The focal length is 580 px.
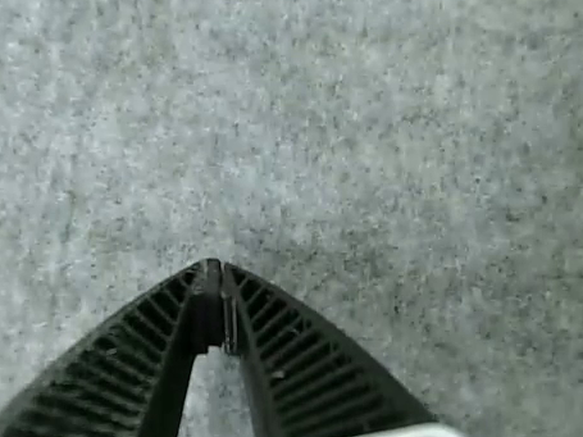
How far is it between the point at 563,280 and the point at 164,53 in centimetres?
10.0

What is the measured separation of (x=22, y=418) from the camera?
0.077m

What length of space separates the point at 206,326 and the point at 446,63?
75 mm

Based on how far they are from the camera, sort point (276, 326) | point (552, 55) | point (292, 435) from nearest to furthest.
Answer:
point (292, 435) → point (276, 326) → point (552, 55)

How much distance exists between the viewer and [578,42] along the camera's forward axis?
0.416 ft

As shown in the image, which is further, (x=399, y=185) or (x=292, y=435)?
(x=399, y=185)

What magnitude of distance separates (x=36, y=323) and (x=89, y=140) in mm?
44

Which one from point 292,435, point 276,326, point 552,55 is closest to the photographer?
point 292,435

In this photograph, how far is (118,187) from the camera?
13.2 centimetres

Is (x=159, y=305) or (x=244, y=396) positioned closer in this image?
(x=159, y=305)

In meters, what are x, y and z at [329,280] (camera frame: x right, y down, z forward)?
(0.008, 0.013, 0.130)

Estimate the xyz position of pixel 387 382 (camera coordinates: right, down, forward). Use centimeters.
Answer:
(1.4, 2.3, 8.6)

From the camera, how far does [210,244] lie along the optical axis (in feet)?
0.430

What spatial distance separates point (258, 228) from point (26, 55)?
2.75 inches

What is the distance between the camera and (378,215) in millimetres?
129

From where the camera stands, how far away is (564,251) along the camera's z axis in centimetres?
12.9

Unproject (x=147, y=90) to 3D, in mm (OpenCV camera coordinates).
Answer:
(-33, -30, 132)

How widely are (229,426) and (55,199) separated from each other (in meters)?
0.065

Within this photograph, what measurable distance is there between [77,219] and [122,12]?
5.0 centimetres

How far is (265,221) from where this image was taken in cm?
13.1

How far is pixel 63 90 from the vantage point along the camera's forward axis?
0.437 feet

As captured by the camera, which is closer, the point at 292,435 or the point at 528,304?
the point at 292,435

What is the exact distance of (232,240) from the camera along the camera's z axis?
0.429ft
